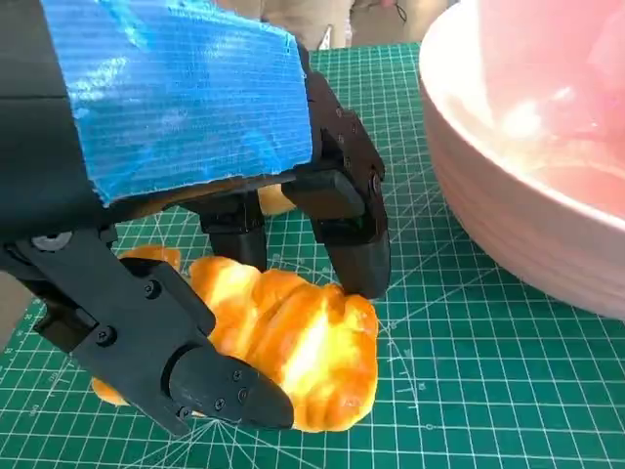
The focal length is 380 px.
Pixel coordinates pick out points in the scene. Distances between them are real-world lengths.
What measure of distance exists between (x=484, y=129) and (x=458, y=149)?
0.114m

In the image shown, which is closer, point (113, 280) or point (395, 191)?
point (113, 280)

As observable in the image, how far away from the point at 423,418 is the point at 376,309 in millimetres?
54

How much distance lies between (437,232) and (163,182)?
0.597ft

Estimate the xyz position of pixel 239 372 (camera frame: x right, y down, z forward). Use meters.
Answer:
(-0.018, 0.034, 0.094)

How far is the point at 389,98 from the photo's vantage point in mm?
310

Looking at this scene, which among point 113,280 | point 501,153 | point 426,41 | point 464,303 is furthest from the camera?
point 501,153

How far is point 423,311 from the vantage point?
0.614ft

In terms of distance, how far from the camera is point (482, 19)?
189mm

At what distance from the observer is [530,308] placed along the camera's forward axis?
0.594 ft

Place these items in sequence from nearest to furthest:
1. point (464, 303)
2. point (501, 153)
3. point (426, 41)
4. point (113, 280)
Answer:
point (113, 280) → point (426, 41) → point (464, 303) → point (501, 153)

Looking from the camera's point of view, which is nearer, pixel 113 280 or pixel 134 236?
pixel 113 280

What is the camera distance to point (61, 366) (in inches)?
7.56

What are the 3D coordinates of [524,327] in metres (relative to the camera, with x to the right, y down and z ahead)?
(0.098, 0.042, 0.175)

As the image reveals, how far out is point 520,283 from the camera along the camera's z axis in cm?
19.0

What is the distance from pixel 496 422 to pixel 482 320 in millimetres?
45

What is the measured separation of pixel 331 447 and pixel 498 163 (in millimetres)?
124

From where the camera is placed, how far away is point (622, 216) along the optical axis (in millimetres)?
203

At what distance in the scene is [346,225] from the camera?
0.135 m

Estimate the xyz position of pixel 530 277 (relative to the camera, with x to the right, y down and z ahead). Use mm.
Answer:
(82, 15, 142)

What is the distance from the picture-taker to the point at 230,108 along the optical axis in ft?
0.225

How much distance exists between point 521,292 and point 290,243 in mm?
124

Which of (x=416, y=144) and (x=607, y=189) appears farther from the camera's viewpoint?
(x=416, y=144)
